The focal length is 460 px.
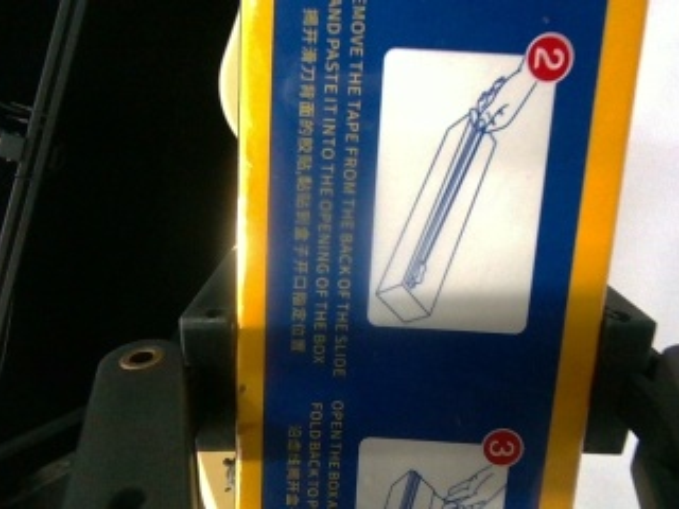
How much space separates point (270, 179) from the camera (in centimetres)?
6.8

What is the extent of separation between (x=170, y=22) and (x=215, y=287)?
3.200 feet

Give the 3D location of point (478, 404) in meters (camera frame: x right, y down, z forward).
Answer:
(0.022, 0.024, 0.073)

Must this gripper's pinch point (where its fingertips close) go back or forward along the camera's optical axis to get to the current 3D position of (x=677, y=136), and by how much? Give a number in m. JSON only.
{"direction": "forward", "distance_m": 0.141}

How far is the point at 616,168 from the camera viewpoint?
66 millimetres

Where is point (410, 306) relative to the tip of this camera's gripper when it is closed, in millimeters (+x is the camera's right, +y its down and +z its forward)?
(0, 2, -42)

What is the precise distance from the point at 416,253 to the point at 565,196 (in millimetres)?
23

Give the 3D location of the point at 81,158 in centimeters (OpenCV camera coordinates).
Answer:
(-48.5, -18.2, 87.3)

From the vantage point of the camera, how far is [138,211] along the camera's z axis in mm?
944

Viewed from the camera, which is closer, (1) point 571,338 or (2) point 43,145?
(1) point 571,338

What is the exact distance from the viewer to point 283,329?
0.07 metres

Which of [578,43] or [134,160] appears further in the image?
[134,160]

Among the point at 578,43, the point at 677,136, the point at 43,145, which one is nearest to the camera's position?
the point at 578,43

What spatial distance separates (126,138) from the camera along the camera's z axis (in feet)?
2.96

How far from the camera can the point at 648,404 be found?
0.220ft

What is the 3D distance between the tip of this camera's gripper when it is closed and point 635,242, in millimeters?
218

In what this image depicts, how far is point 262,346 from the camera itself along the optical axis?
0.07 m

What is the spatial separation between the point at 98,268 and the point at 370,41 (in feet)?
3.27

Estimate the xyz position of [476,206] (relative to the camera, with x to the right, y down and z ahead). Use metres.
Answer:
(0.020, -0.007, 0.068)

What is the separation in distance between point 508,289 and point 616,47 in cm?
3.7

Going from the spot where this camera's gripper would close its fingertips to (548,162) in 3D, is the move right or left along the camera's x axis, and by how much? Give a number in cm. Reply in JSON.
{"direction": "right", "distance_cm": 2.0}

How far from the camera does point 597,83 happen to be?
0.06 meters

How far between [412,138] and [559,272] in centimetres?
3.0

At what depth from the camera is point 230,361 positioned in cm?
7.5

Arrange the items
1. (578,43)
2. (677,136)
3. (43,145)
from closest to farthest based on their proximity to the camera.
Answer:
(578,43) < (677,136) < (43,145)

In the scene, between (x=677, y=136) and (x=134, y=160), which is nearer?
(x=677, y=136)

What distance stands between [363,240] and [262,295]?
0.02 m
